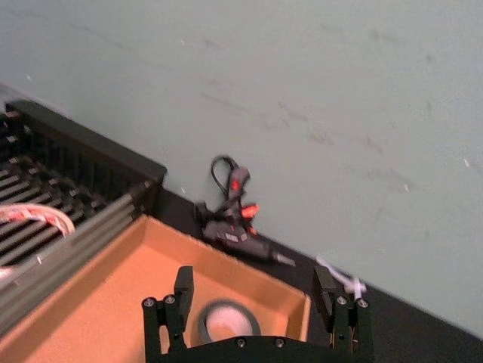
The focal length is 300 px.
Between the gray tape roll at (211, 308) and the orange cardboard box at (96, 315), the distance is 10.1 centimeters.
